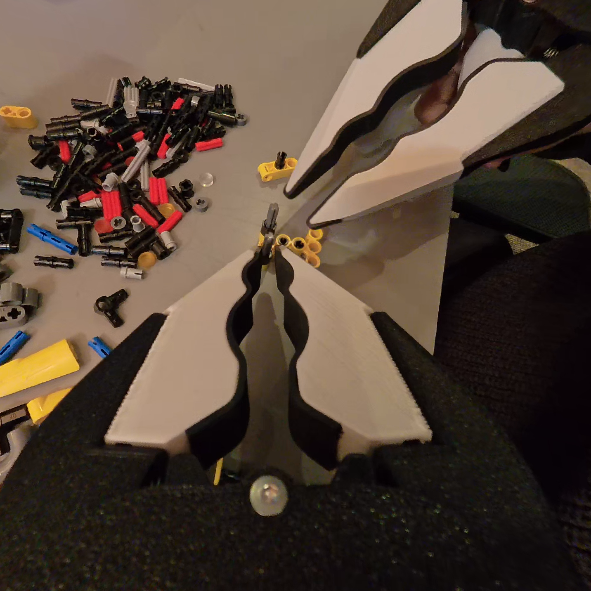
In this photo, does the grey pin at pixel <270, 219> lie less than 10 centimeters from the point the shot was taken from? No.
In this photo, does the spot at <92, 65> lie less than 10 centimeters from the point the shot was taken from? No.
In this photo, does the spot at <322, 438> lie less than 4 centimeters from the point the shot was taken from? No.
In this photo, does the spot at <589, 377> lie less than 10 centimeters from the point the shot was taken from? No.
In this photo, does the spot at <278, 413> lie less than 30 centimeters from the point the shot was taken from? Yes.
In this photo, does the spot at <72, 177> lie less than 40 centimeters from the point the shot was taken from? Yes.
